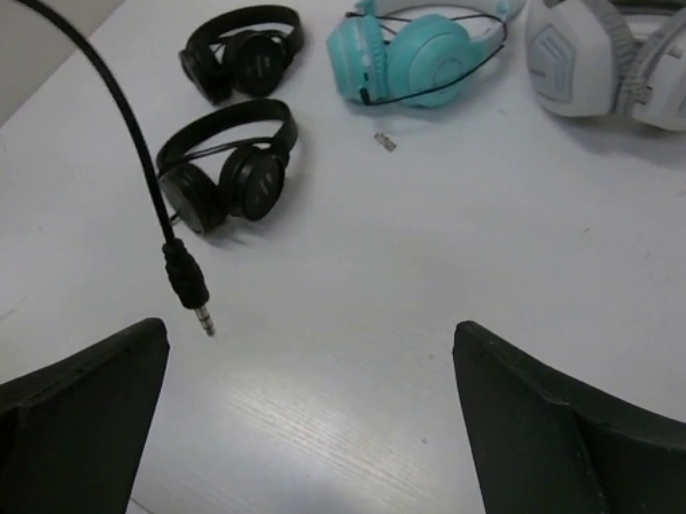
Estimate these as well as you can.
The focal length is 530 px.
From where the picture was taken, the point at <650, 78> is about 387 mm away.
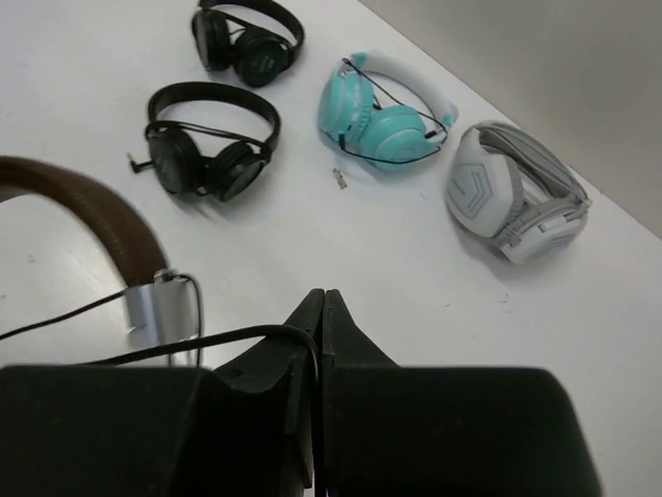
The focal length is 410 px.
From where the picture was taken, the point at <579, 140> is about 619 mm away.
